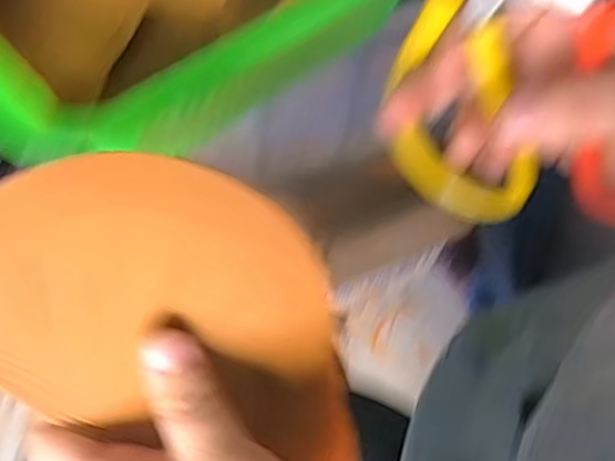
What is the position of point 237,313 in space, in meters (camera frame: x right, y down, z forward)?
(-0.026, 0.031, 0.257)

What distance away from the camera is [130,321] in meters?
0.236

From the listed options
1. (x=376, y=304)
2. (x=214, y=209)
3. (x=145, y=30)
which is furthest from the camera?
(x=376, y=304)

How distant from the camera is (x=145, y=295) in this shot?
9.38 inches

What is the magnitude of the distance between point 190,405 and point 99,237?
64 millimetres

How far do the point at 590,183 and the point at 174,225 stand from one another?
0.162 m

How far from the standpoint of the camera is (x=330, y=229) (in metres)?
0.673

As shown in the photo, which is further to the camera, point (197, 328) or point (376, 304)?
point (376, 304)

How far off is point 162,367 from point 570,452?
13.5cm

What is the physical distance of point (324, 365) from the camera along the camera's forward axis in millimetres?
271

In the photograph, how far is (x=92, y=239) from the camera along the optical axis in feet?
0.748

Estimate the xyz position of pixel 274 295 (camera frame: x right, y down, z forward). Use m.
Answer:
(-0.013, 0.024, 0.262)

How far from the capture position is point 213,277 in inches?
9.92

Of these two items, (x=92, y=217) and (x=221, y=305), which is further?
(x=221, y=305)

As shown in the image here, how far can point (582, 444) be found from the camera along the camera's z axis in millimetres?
218

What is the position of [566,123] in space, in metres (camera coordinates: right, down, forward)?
(0.090, -0.037, 0.241)

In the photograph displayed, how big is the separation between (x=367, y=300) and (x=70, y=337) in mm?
697

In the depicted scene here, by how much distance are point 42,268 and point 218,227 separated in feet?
0.201

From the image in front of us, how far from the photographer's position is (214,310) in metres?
0.253

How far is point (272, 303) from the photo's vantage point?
0.262 m

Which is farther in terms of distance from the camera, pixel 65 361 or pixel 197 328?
pixel 197 328

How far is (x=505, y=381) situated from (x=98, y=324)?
0.188 meters

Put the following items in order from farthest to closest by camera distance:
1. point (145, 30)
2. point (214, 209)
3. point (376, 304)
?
point (376, 304) > point (145, 30) > point (214, 209)
